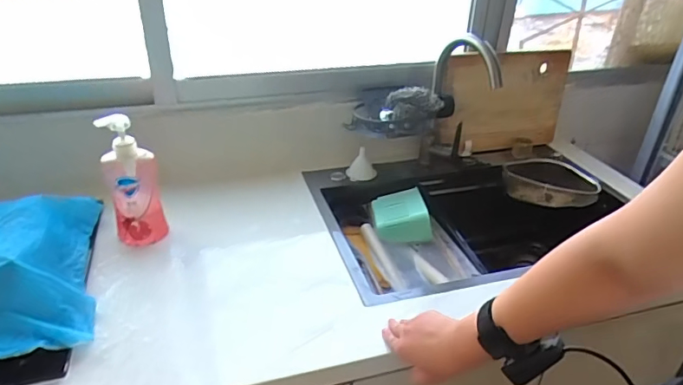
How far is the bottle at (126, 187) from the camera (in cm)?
81.5
